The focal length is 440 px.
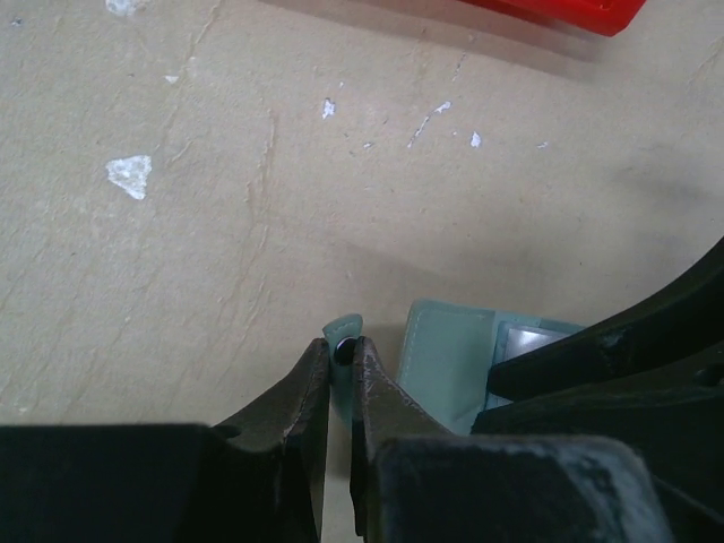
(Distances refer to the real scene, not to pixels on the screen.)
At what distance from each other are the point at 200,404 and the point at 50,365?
2.29 inches

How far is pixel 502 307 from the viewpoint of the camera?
0.22m

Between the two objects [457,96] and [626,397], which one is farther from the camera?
[457,96]

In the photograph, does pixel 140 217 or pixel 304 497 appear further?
pixel 140 217

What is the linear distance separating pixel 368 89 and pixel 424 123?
0.098ft

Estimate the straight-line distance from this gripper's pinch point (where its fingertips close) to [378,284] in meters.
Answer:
0.06

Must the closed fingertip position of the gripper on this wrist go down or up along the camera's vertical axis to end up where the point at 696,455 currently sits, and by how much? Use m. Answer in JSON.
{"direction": "down", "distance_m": 0.027}

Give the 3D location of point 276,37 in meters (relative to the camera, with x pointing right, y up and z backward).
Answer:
(-0.038, 0.100, -0.184)

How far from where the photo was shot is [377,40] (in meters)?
0.20

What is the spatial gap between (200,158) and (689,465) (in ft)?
0.65

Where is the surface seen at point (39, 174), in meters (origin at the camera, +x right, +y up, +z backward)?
(-0.124, 0.038, -0.164)

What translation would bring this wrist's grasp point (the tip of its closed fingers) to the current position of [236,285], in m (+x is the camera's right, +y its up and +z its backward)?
(-0.047, 0.021, -0.036)

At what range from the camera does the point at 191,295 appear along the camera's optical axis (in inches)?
7.08

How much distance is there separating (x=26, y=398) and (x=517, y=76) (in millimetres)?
254

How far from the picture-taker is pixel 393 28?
0.20 meters

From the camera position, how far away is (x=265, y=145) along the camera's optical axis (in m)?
0.18

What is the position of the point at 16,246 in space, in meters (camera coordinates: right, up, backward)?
(-0.132, 0.011, -0.164)

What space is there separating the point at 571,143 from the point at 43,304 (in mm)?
247

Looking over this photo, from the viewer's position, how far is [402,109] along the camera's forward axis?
0.653ft

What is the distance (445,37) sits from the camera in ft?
0.67

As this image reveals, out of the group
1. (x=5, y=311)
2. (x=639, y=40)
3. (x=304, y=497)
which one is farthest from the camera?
(x=639, y=40)

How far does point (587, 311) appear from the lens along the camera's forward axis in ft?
0.75

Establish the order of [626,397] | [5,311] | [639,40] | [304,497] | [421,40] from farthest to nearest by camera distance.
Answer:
[639,40], [421,40], [5,311], [626,397], [304,497]

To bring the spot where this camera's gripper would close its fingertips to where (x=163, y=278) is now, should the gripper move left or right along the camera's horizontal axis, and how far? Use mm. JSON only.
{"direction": "left", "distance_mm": 74}

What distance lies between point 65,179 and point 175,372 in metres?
0.09

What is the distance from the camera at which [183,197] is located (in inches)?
6.99
